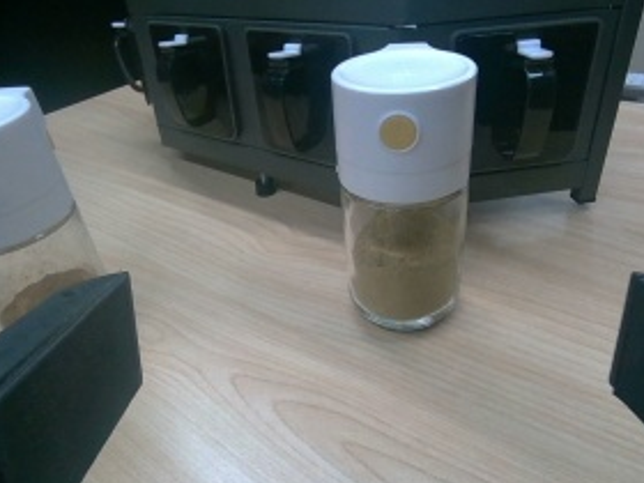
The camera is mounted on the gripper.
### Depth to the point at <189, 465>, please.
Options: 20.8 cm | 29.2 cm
20.8 cm

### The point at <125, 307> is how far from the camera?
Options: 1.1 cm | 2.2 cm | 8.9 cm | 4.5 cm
8.9 cm

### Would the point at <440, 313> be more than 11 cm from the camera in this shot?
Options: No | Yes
Yes

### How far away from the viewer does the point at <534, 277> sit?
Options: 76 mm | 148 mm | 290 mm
290 mm

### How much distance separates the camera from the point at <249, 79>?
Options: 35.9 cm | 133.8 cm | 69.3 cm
35.9 cm

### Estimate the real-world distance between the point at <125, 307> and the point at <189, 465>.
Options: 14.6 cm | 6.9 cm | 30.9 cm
14.6 cm

